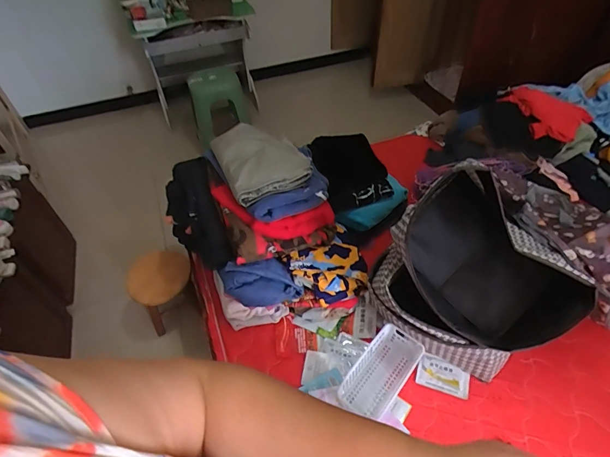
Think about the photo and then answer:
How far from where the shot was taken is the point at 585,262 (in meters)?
0.901

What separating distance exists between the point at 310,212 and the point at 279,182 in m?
0.130

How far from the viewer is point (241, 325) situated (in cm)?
116.9

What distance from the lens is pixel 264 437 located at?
0.357m

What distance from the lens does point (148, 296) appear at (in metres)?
1.508

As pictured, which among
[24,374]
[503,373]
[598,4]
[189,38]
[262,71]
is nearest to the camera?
[24,374]

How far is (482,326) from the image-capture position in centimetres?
101.4

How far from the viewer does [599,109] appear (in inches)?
58.51

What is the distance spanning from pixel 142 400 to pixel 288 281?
81.8 centimetres

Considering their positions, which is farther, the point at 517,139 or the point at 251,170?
the point at 517,139

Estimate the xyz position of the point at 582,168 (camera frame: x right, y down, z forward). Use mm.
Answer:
(1037, -223, 1419)

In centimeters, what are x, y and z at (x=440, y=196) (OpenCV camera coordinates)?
(35.6, -8.4, 100.2)

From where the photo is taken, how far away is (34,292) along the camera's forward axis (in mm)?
1298

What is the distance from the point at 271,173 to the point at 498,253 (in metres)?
0.666

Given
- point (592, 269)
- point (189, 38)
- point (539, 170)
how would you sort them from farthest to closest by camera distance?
point (189, 38) > point (539, 170) > point (592, 269)

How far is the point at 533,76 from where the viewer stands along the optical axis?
1.735m

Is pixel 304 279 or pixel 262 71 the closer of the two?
pixel 304 279

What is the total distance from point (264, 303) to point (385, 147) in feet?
3.213

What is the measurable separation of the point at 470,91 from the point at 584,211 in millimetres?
803

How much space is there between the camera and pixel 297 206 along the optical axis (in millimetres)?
1120

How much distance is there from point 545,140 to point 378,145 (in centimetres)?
64.5

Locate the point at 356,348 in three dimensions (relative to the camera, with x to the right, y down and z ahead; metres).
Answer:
(0.150, 0.353, 1.120)
